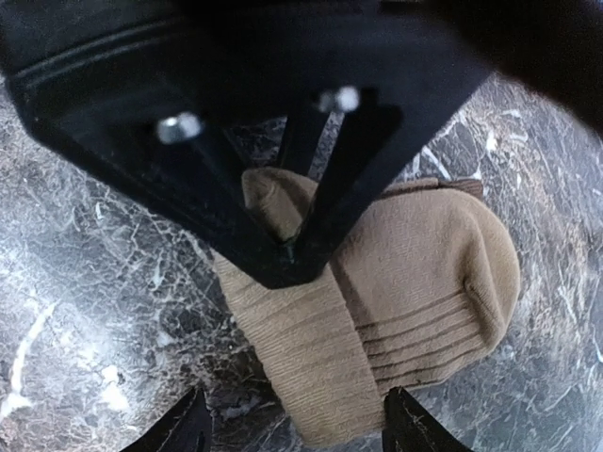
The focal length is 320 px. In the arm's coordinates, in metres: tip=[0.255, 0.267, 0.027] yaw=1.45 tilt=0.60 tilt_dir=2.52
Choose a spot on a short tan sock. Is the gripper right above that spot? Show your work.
Short tan sock: at (411, 301)
Going straight down, the gripper lands at: (294, 389)
Offset right in the image ~ 0.048 m
Offset up in the image ~ 0.024 m
Image right, in the arm's axes = (cos(yaw), sin(yaw)) = (cos(1.45), sin(1.45)) = (0.121, 0.993)
Image up, in the arm's axes = (-sin(yaw), cos(yaw)) = (-0.993, 0.121)
Move = offset right * image right + offset up * image up = 0.048 * (0.121, 0.993) + 0.024 * (-0.993, 0.121) = (-0.018, 0.051) m
Goal = tip + move = (0.255, 0.267) + (-0.018, 0.051) = (0.237, 0.318) m
Distance to move = sqrt((-0.018)**2 + 0.051**2) = 0.054 m
Lined up (within 0.02 m)? 0.054 >= 0.02, so no
